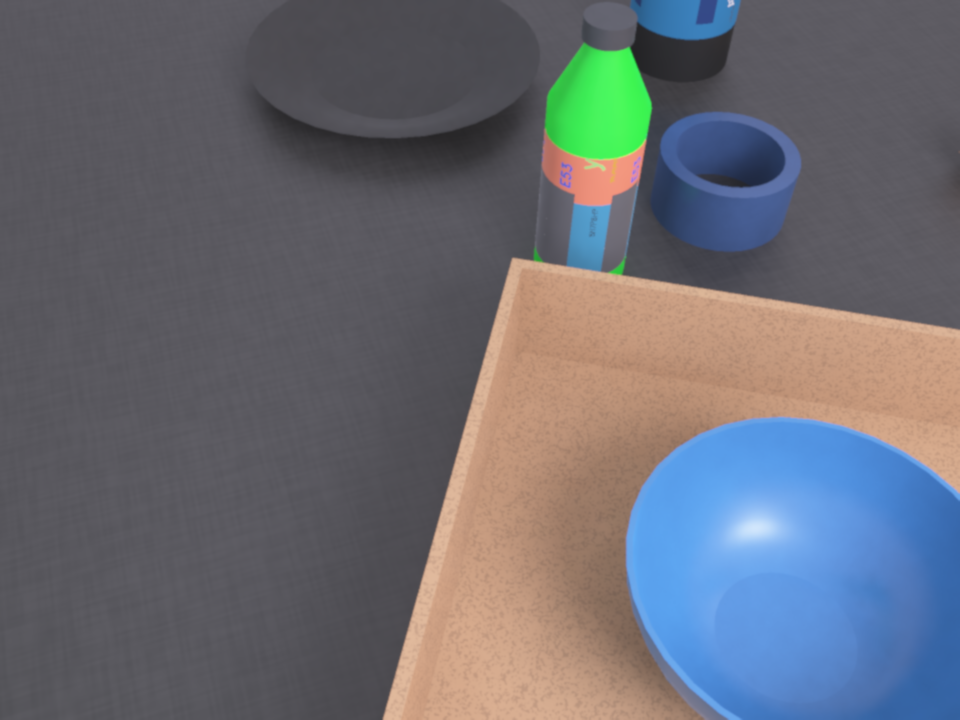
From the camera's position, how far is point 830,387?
24.27 inches

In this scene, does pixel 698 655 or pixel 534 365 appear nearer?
pixel 698 655

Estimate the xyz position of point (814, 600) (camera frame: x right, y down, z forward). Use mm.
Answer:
(173, 125, 535)

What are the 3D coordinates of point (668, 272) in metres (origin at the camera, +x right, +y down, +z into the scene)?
(0.129, -0.060, 0.707)

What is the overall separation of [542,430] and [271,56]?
42.5cm

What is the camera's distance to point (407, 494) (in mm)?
581

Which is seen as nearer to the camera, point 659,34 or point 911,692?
point 911,692

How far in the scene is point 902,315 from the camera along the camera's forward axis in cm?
68.5

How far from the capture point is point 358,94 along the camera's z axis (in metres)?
0.83

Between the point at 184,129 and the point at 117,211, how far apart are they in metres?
0.10

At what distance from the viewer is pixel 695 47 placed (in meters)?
0.84

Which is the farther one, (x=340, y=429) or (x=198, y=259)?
(x=198, y=259)

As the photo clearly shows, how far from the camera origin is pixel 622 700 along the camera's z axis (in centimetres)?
50.1

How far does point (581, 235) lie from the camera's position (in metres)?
0.65

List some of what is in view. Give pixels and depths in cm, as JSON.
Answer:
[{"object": "bottle", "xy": [593, 148], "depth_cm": 60.3}, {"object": "bowl", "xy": [799, 575], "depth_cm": 54.4}]

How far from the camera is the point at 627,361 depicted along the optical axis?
637mm

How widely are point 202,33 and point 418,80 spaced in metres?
0.20

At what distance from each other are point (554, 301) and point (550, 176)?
0.08 metres
